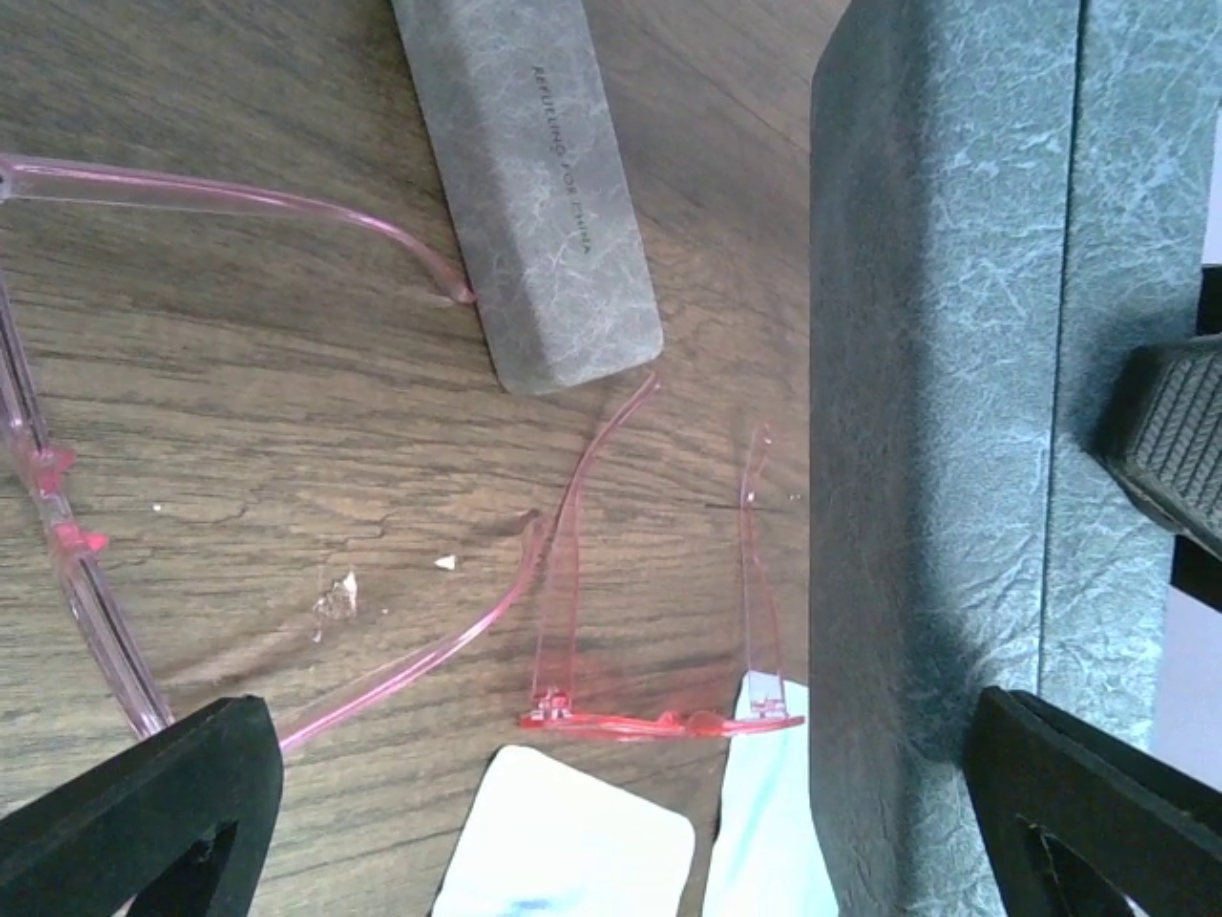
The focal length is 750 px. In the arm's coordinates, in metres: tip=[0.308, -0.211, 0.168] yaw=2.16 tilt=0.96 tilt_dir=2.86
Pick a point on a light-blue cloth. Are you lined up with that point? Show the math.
Light-blue cloth: pixel (766, 870)
Where the gripper would land, going straight down: (196, 644)
Offset right in the image ≈ 0.280 m
Offset up in the image ≈ -0.141 m
Image right, in the arm's axes = (cos(yaw), sin(yaw)) = (cos(2.16), sin(2.16)) = (-0.556, 0.831)
Image up, in the arm's axes = (-sin(yaw), cos(yaw)) = (-0.831, -0.556)
Move = offset right × image right + offset up × image up = 0.280 × (-0.556, 0.831) + (-0.141) × (-0.831, -0.556) = (-0.039, 0.311) m
New position = tip + move = (0.308, -0.211) + (-0.039, 0.311) = (0.269, 0.100) m
Distance to move = √((-0.039)² + 0.311²) = 0.313 m
Lined up (within 0.02 m)? 0.313 ≥ 0.02, so no
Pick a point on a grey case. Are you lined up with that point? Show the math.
Grey case: pixel (506, 77)
Where the gripper would land, going straight down: (196, 644)
Offset right in the image ≈ 0.074 m
Offset up in the image ≈ 0.185 m
Image right, in the arm's axes = (cos(yaw), sin(yaw)) = (cos(2.16), sin(2.16)) = (-0.556, 0.831)
Image up, in the arm's axes = (-sin(yaw), cos(yaw)) = (-0.831, -0.556)
Move = offset right × image right + offset up × image up = 0.074 × (-0.556, 0.831) + 0.185 × (-0.831, -0.556) = (-0.195, -0.041) m
New position = tip + move = (0.308, -0.211) + (-0.195, -0.041) = (0.113, -0.252) m
Distance to move = √((-0.195)² + (-0.041)²) = 0.199 m
Lined up (within 0.02 m)? 0.199 ≥ 0.02, so no
